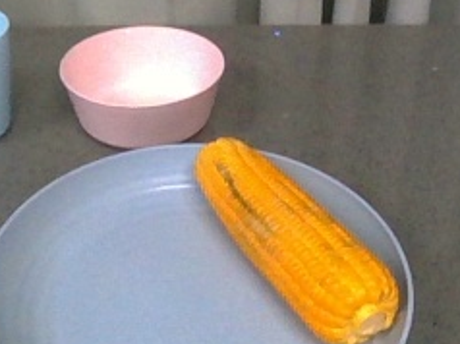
Between the corn at (298, 238) and the plate at (97, 333), the distance is 4.5 inches.
The photo places the corn at (298, 238) at a depth of 15.7 inches.
For the corn at (298, 238), the width is 1.9 inches.
The estimated depth of the plate at (97, 333) from the camera is 15.8 inches.
